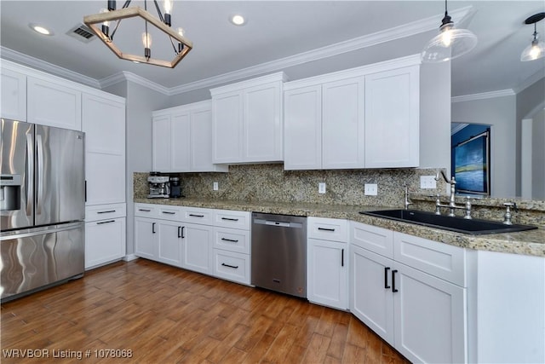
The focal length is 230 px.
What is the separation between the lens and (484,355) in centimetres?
110

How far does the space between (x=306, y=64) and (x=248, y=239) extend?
2.28 meters

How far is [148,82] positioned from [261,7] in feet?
8.24

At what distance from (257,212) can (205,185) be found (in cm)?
158

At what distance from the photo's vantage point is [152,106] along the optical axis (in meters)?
3.84

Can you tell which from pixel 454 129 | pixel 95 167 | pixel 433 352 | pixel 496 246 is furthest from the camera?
pixel 454 129

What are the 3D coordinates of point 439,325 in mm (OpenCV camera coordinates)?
(939, 803, 1293)

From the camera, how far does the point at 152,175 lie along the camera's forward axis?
378 cm

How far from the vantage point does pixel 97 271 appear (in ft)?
9.95

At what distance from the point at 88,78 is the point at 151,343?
3976 mm

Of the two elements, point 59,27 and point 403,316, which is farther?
point 59,27

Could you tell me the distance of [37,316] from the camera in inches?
80.1

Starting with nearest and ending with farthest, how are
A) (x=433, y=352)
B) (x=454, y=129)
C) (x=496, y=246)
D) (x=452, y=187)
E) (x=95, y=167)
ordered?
(x=496, y=246)
(x=433, y=352)
(x=452, y=187)
(x=95, y=167)
(x=454, y=129)

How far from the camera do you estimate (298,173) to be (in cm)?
296

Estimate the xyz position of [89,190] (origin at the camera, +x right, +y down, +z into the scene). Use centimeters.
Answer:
(-240, 11, 302)

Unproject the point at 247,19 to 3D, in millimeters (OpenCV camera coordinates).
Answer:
(-248, -1606, 2275)

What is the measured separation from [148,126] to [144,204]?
1.30 metres

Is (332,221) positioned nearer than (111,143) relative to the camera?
Yes

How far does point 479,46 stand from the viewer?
2.70 m

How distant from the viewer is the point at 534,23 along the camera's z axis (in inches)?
88.9

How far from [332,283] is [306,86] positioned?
80.5 inches

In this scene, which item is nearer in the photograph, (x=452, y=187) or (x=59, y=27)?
(x=452, y=187)

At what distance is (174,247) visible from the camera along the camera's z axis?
3.09 meters
